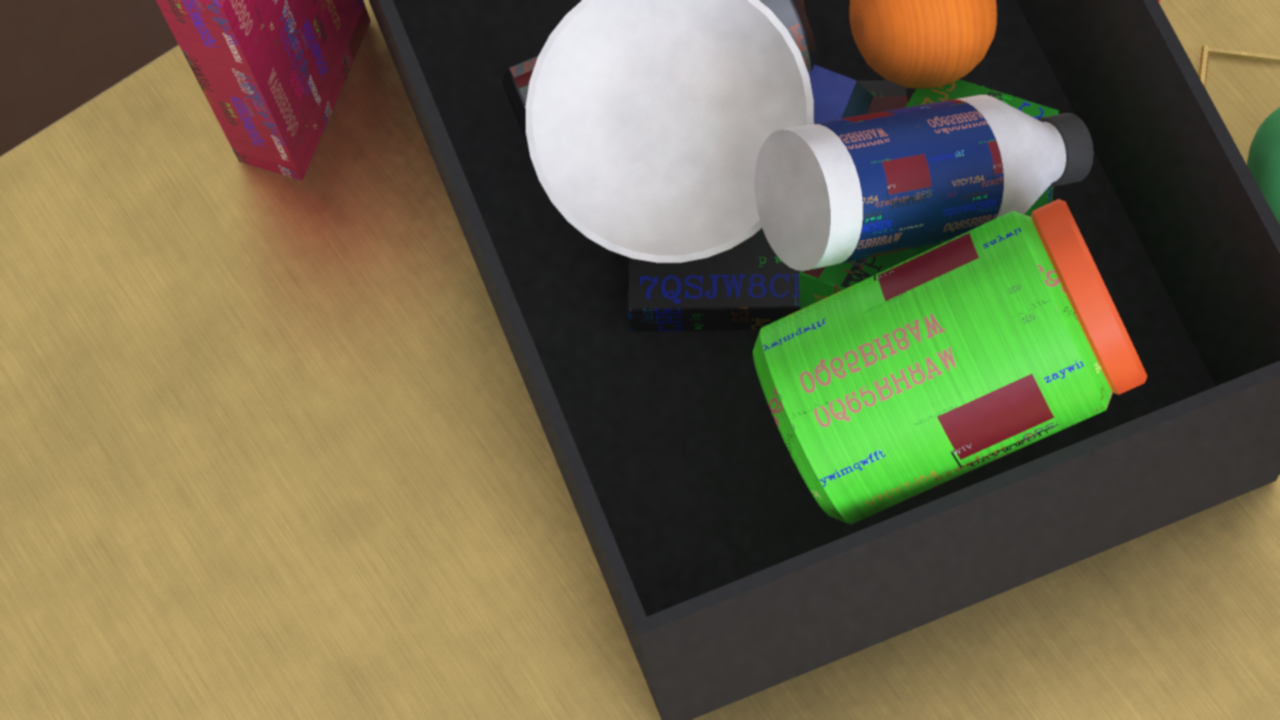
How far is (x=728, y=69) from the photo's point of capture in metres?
1.100

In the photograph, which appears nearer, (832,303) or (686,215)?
(832,303)

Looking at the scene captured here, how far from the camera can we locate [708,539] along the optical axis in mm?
1166

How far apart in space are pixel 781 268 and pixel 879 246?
0.152 metres

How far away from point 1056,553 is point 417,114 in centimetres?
36.1

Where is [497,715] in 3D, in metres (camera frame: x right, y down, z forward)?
(-0.064, 0.160, 1.148)

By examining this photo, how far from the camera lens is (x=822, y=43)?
1251 mm

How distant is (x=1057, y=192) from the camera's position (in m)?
1.215

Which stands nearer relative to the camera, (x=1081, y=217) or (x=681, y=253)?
(x=681, y=253)

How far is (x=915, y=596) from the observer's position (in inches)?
43.10

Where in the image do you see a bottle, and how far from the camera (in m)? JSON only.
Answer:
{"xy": [908, 177], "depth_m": 1.022}

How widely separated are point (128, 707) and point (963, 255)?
0.444 m

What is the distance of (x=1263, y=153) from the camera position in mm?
1163

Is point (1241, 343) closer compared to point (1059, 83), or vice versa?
point (1241, 343)

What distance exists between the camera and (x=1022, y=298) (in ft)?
3.189

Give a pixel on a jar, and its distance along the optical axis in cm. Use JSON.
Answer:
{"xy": [945, 362], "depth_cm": 97.7}

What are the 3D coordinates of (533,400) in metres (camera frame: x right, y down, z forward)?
(-0.048, 0.018, 1.159)

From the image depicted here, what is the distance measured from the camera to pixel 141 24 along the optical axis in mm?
1870

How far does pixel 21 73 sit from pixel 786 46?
35.90 inches
